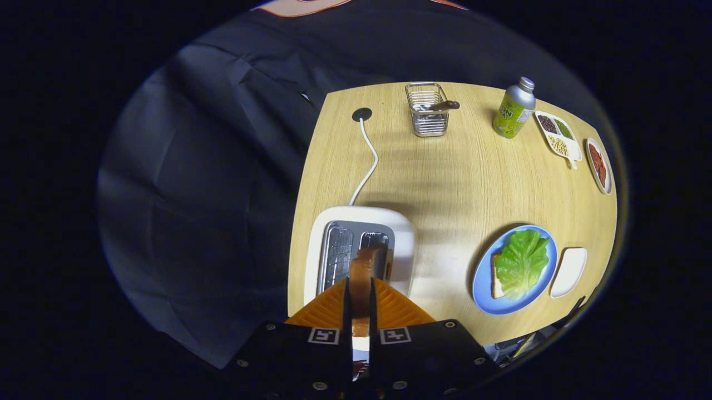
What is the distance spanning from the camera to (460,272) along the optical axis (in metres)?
0.29

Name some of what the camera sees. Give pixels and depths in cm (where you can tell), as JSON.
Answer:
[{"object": "white cord", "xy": [376, 160]}, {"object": "green bottle", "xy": [515, 109]}, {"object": "white toaster", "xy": [356, 239], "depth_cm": 20.7}, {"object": "bench", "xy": [445, 178], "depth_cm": 33.7}, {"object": "grommet", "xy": [362, 114], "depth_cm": 43.2}, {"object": "blue plate", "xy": [483, 283], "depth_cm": 25.6}]

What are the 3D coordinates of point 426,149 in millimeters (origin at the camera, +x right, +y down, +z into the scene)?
(142, -145, 360)

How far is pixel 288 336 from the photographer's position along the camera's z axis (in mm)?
57

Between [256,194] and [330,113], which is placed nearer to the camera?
[330,113]

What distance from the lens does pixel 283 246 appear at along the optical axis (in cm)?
70.8

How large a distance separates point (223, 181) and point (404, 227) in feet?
1.99

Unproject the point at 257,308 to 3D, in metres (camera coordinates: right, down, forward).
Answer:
(-0.400, 0.448, 0.518)

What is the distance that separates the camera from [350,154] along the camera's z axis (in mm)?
426

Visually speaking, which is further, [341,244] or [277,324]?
[341,244]

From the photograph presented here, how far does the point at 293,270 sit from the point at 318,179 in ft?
0.91

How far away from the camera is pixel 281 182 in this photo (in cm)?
74.6

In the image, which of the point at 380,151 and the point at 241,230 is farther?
the point at 241,230

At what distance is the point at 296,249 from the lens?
43.2cm

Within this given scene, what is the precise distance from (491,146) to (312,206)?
450 millimetres

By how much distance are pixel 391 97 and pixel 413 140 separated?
0.18 metres

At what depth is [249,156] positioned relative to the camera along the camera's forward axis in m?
0.59

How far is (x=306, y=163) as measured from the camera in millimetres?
474
